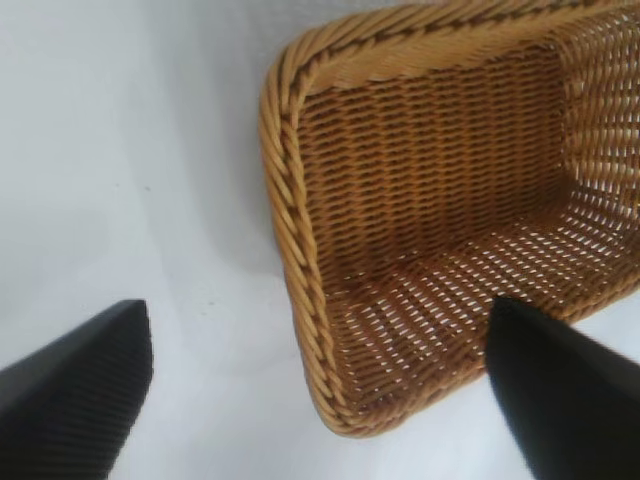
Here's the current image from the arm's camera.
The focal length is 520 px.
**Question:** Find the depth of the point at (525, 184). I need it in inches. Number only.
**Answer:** 14.8

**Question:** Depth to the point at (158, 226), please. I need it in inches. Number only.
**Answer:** 10.8

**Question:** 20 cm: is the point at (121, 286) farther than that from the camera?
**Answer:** yes

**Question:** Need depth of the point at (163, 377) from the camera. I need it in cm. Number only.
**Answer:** 29.7

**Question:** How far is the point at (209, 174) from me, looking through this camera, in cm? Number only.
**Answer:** 28.1

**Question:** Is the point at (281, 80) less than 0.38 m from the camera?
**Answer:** yes

